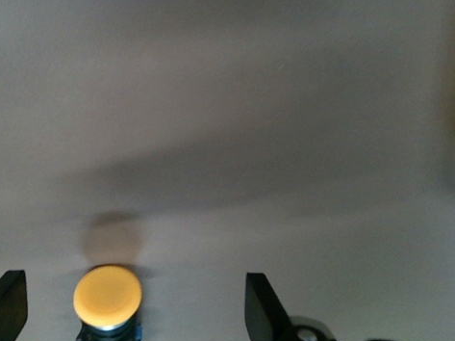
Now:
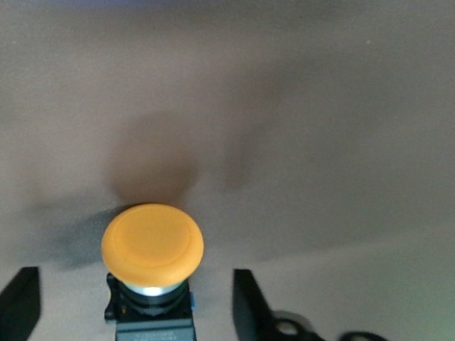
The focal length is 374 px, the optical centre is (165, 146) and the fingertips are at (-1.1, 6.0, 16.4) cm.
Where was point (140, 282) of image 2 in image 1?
[98, 322]
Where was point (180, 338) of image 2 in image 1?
out of view
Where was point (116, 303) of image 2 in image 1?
[84, 333]
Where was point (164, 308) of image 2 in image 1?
[115, 338]
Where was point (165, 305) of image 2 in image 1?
[116, 336]
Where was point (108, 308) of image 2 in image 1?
[78, 336]
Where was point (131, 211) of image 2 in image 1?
[92, 272]
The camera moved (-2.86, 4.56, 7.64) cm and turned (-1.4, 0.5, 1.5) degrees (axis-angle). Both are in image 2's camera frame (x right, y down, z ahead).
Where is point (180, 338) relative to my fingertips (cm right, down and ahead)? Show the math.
Same point in image 1: out of view, so can't triangulate
Depth ≈ 15.2 cm
Right of the camera = (x − centre x) × depth / focal length = (180 − 165) × 15.2 / 374 = 0.6 cm
Down from the camera = (y − centre y) × depth / focal length = (338 − 146) × 15.2 / 374 = 7.8 cm
From the fingertips = (right, down, depth) − fingertips = (0.6, 7.8, 15.2) − (-1.1, 6.0, 16.4) = (1.7, 1.8, -1.2) cm
Between the fingers? maybe
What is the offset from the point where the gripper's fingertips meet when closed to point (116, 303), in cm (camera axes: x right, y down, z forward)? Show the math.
Same point in image 1: (84, 333)
Lens distortion: small
With the camera's turn undone = (84, 333) rotated by (1.4, -0.5, -1.5) degrees = (86, 324)
Parallax in x = 86 − 116 = -30 px
Pixels from centre = 86 − 165 = -79 px
Depth = (focal length × move right − pixels from centre × move ahead) / parallax = (374 × (-2.86) − (-79) × 7.64) / (-30) = (-1069.64 − (-603.56)) / (-30) = -466.08 / (-30) = 15.5 cm
Right of the camera = (x − centre x) × depth / focal length = (116 − 165) × 15.5 / 374 = -2.0 cm
Down from the camera = (y − centre y) × depth / focal length = (303 − 146) × 15.5 / 374 = 6.5 cm
From the fingertips = (right, down, depth) − fingertips = (-2.0, 6.5, 15.5) − (-1.1, 6.0, 16.4) = (-0.9, 0.5, -0.9) cm
Between the fingers? yes
